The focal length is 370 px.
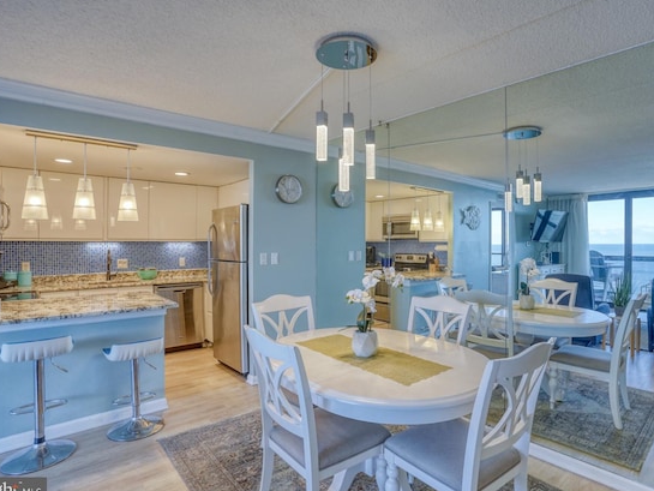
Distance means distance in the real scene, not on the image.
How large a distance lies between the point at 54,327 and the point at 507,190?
11.3ft

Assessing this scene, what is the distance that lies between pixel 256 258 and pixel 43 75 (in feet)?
6.55

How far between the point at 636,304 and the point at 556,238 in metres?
0.62

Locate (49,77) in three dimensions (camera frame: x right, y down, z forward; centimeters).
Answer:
(-173, -105, 242)

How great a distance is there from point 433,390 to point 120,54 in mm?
2361

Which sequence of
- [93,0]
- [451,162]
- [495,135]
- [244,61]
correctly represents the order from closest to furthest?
[93,0] → [244,61] → [495,135] → [451,162]

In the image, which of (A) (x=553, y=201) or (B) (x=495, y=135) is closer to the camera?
(A) (x=553, y=201)

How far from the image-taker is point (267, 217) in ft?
12.0

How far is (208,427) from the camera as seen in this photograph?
109 inches

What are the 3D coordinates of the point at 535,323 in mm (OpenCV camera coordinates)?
(1478, 550, 2521)

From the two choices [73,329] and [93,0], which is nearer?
[93,0]

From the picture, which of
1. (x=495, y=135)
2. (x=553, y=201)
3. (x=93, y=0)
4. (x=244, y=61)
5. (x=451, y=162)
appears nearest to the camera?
(x=93, y=0)

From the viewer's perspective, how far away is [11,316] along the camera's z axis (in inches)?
99.2

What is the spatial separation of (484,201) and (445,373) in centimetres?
223

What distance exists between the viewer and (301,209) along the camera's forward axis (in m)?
3.89

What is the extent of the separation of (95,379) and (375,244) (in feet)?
15.7

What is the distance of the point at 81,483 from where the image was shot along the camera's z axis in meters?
2.18

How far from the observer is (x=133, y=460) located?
7.86 feet

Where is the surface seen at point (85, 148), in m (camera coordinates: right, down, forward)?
(-2.04, -0.83, 3.28)

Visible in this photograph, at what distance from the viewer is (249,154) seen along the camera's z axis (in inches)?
140

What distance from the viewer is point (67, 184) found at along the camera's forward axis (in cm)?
436

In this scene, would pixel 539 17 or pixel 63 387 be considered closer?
pixel 539 17

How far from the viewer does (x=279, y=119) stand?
3.18 metres
